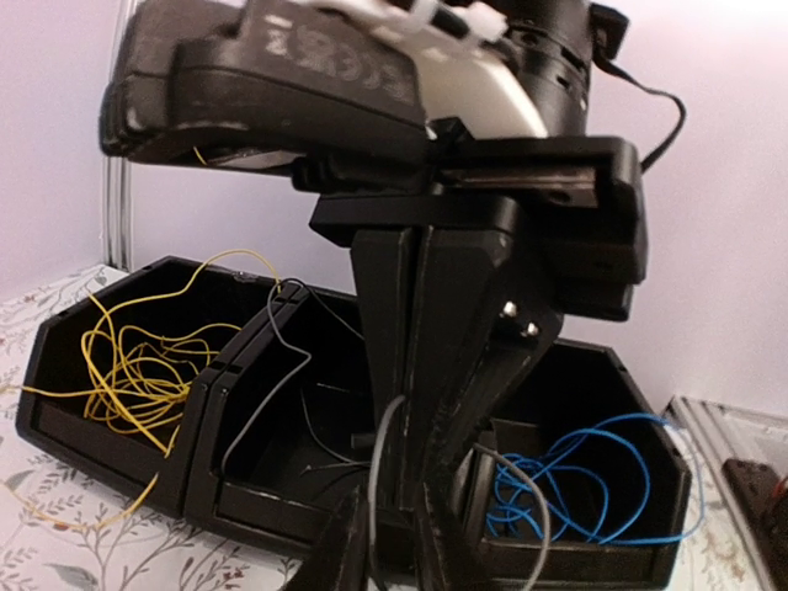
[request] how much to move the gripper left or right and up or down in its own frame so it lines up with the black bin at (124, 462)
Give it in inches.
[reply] Left: 5.1 inches, down: 2.4 inches.
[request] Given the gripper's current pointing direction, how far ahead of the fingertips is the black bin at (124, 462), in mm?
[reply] Approx. 50 millimetres.
